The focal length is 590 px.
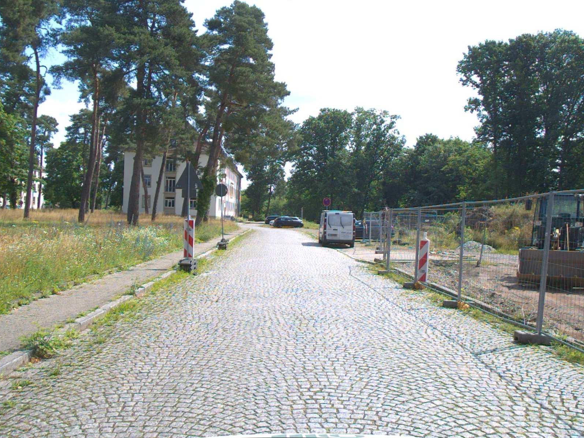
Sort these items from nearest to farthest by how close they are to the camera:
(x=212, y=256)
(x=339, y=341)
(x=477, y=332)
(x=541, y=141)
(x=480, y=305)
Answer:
(x=339, y=341) < (x=477, y=332) < (x=480, y=305) < (x=212, y=256) < (x=541, y=141)

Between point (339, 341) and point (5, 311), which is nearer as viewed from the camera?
point (339, 341)

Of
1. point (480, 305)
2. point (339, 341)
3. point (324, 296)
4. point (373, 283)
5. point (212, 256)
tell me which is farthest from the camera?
point (212, 256)

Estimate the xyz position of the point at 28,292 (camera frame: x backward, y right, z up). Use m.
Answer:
(-9.61, -4.32, -1.14)

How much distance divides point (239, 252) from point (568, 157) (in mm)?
65672

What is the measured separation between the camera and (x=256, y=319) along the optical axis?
8.76 metres

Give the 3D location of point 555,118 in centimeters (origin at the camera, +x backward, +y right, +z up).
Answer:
(-7542, 3362, 1225)

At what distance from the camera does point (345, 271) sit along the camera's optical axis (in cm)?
1782

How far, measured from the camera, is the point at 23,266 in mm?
10721

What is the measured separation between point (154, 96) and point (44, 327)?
35.1 metres

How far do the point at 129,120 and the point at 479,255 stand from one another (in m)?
25.0

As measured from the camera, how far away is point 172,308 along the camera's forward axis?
990cm

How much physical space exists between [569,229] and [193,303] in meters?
11.7

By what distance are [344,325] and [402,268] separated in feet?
33.6

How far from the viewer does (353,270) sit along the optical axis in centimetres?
1869

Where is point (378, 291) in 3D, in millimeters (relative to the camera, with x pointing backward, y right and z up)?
(-12904, 1882, -1516)

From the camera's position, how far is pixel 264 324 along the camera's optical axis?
8521 mm

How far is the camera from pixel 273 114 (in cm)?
5591

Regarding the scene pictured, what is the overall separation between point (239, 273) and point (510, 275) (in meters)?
8.13

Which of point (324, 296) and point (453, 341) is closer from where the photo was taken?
point (453, 341)

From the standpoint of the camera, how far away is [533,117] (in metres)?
78.8

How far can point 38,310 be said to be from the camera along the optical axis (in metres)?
8.79

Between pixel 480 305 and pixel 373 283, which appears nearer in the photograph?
pixel 480 305
